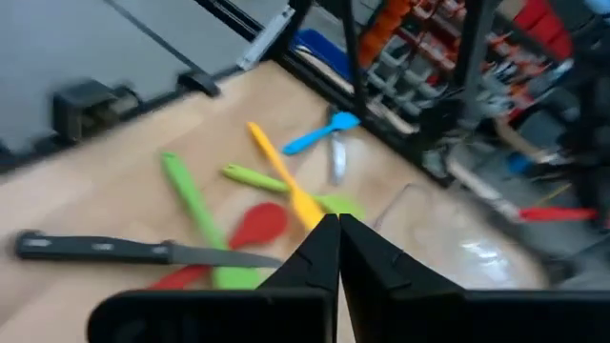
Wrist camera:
- Nearer to camera: the surface at (22, 30), or the surface at (437, 167)?
- The surface at (437, 167)
- Nearer to camera: the surface at (159, 21), or the surface at (132, 223)?
- The surface at (132, 223)
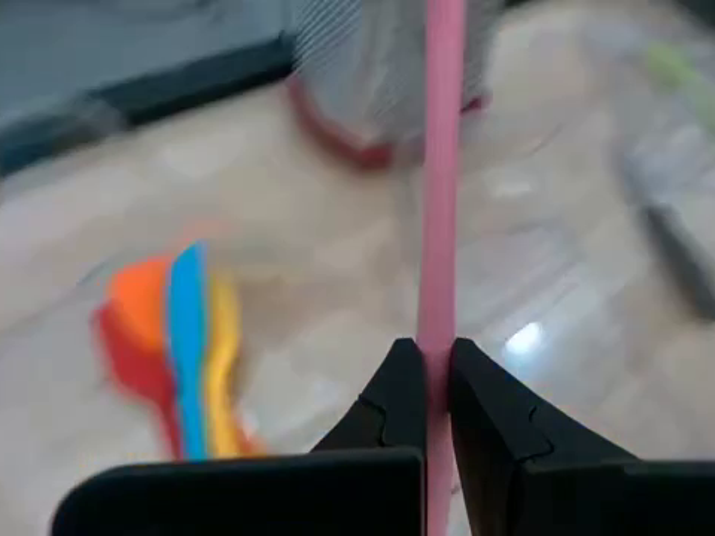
- Nearer to camera: the surface at (502, 224), or the surface at (475, 377)?
- The surface at (475, 377)
- Nearer to camera: the surface at (475, 100), or the surface at (52, 436)?
- The surface at (52, 436)
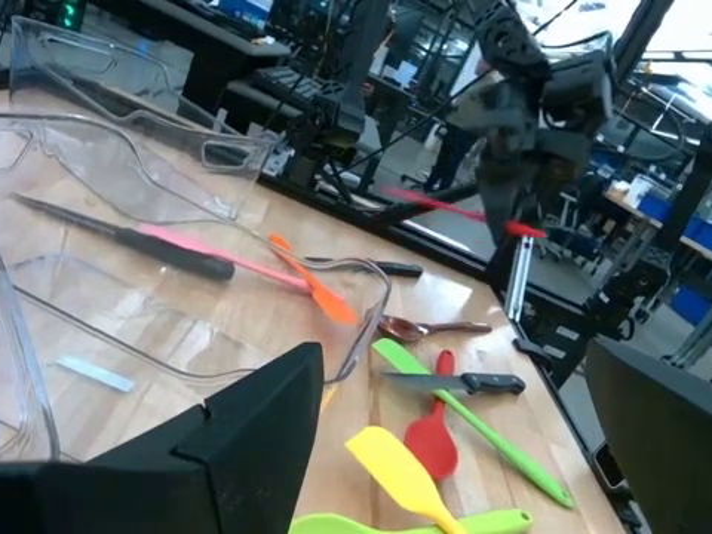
- Nearer to camera: the surface at (281, 103), or the surface at (20, 192)?
- The surface at (20, 192)
- Nearer to camera: the surface at (408, 331), or the surface at (689, 86)?
- The surface at (408, 331)
